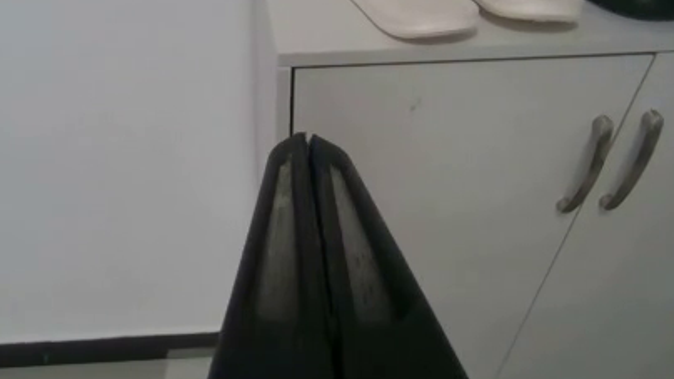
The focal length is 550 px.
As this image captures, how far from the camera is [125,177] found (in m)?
0.774

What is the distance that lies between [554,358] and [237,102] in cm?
52.7

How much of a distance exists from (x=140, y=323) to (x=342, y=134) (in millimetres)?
747

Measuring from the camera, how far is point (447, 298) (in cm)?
60.2

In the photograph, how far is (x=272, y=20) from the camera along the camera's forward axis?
40.5 cm

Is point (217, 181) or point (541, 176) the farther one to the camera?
point (217, 181)

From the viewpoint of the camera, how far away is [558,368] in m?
0.748

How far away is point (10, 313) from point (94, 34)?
0.579 m

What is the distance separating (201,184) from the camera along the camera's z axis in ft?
2.649

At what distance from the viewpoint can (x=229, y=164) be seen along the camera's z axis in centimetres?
79.4

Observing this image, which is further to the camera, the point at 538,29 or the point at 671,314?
the point at 671,314

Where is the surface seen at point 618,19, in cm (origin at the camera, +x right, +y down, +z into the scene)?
(22.1, -13.6, 45.8)

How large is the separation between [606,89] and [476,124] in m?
0.106

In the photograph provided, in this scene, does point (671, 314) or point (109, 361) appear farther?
point (109, 361)

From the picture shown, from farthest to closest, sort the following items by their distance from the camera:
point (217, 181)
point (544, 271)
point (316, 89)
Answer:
point (217, 181)
point (544, 271)
point (316, 89)

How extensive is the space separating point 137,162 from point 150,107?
97 mm

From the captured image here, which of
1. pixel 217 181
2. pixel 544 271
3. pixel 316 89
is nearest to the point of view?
pixel 316 89

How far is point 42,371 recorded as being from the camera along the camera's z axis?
998 millimetres

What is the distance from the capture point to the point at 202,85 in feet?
2.318

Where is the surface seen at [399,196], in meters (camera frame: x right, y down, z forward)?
(0.052, 0.006, 0.482)

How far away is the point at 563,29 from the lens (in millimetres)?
435

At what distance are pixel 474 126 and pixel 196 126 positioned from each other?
0.427 m

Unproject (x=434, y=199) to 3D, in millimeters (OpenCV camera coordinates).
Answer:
(83, 9, 494)
